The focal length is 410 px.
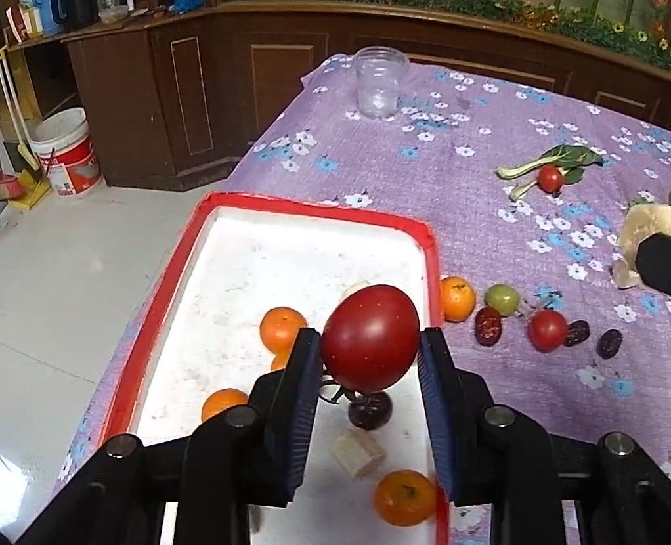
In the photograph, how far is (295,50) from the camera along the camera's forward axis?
1.253 metres

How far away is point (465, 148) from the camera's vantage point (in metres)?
0.490

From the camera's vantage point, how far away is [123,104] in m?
1.322

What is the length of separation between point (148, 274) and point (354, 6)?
1.147 meters

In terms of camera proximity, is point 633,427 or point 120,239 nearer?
point 633,427

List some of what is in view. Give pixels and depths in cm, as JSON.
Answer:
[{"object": "pale chunk", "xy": [360, 453], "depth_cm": 22.0}, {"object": "big red tomato", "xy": [369, 336], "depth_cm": 11.0}, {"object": "dark plum", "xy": [369, 410], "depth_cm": 24.0}, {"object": "red-rimmed white tray", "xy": [205, 226], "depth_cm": 34.8}]

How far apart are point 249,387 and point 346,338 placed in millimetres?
178

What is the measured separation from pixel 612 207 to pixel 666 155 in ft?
0.996

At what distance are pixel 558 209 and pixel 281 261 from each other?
31.4 cm

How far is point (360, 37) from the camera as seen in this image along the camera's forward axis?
1180mm

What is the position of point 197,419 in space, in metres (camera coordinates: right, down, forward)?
(-0.092, 0.099, 0.248)

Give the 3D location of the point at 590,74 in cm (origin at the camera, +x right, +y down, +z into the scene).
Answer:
(90.1, -69.1, 110.0)

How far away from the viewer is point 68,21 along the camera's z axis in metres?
1.054

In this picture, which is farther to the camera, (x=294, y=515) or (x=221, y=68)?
(x=221, y=68)

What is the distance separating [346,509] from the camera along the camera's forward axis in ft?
0.711

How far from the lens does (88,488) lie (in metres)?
0.059

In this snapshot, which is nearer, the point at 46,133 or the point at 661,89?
the point at 661,89

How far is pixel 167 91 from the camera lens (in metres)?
1.300
